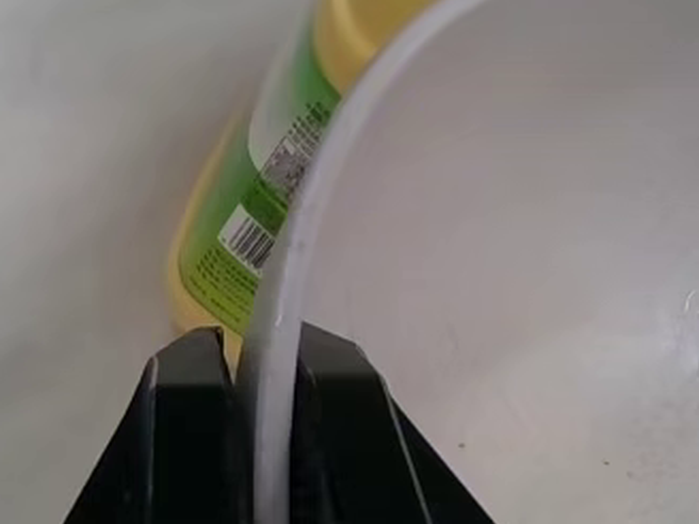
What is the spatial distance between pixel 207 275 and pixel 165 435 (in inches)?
6.14

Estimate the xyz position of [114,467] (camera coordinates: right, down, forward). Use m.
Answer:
(-0.019, 0.017, 0.067)

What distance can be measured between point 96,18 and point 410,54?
0.779 feet

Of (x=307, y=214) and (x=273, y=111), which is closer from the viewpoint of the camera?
(x=307, y=214)

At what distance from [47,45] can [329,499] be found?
25.6 cm

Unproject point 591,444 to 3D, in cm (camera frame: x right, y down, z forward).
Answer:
(4.0, 3.0, 14.8)

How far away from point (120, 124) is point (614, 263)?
0.190 metres

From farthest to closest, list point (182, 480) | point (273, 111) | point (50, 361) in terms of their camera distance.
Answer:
point (50, 361), point (273, 111), point (182, 480)

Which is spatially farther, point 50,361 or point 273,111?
point 50,361

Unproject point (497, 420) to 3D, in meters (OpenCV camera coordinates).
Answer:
(0.023, 0.026, 0.142)

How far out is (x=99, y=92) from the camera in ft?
0.935

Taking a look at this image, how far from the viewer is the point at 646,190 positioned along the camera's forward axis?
0.145 meters

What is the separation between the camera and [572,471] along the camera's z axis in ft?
0.477

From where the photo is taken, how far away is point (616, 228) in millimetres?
146

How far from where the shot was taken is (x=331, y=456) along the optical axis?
0.225 feet

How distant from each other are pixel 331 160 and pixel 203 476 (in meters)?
0.032

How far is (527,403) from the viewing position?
144mm

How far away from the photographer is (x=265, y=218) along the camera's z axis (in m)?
0.195

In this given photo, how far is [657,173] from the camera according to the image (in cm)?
14.4

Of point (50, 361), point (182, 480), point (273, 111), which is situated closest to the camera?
point (182, 480)

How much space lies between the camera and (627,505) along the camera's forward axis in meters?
0.148

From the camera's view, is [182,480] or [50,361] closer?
[182,480]
